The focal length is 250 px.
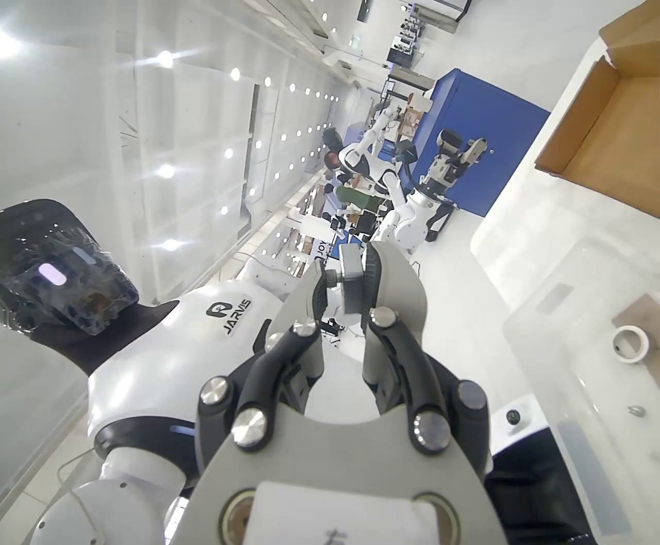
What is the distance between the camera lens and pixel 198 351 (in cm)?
30.7

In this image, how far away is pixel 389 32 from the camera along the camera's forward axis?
17.541 feet

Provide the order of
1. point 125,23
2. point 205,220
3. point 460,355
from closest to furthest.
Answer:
point 460,355 → point 125,23 → point 205,220

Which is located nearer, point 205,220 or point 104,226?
point 104,226

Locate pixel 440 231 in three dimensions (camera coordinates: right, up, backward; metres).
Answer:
(1.045, 0.306, -2.564)

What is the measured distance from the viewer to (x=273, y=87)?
5.520m

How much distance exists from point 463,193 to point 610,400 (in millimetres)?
1279

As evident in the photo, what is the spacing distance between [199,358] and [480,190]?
5.090 ft

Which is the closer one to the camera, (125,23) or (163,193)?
(125,23)

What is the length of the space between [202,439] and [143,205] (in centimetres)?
483.7

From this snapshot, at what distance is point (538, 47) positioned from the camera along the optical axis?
6.330ft

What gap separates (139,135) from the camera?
130.75 inches

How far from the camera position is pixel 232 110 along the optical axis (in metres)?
4.721

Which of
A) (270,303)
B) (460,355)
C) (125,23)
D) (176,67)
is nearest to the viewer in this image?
(270,303)

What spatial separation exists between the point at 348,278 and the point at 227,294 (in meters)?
0.331

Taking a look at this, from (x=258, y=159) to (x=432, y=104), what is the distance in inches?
209.90

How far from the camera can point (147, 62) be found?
3095 millimetres

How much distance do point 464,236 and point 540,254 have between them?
1790 millimetres

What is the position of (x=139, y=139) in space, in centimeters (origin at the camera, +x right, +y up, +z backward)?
(-292.2, 176.8, -333.2)

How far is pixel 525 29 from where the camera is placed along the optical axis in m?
2.202

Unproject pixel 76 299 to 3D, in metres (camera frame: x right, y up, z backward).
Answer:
(-0.377, -0.055, -0.317)

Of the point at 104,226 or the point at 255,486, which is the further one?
the point at 104,226

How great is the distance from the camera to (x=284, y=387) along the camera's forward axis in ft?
0.240
